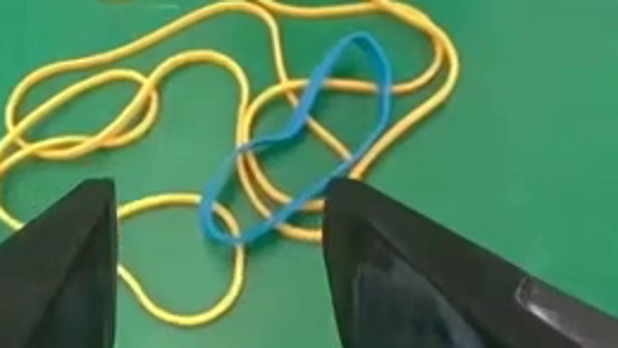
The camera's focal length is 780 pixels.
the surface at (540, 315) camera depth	7.3 centimeters.
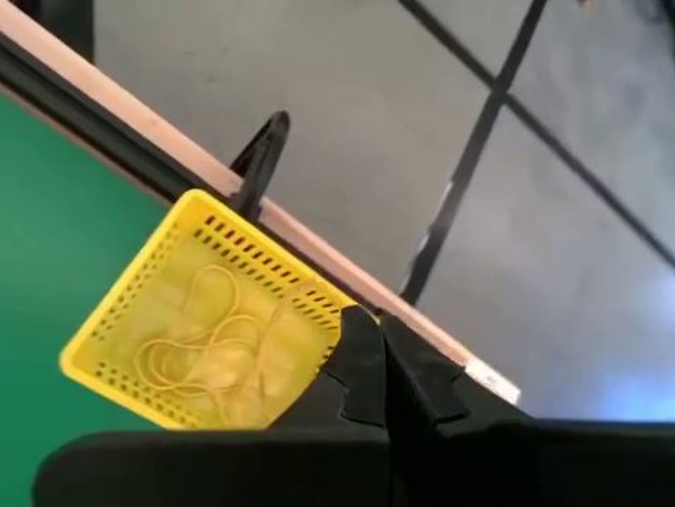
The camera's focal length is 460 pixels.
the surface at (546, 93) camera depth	186.4 centimeters.
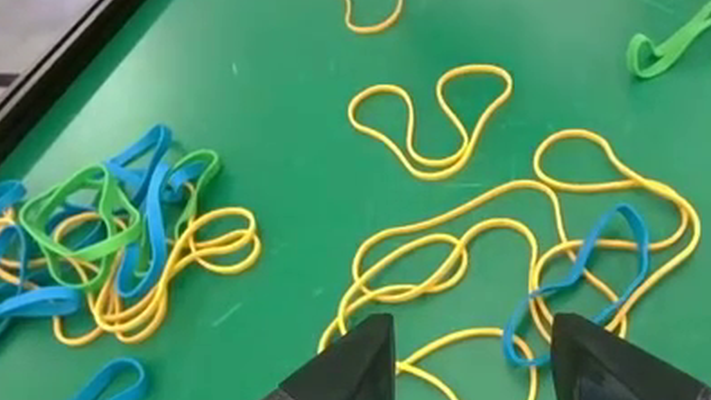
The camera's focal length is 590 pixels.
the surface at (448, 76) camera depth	30.9 centimeters.
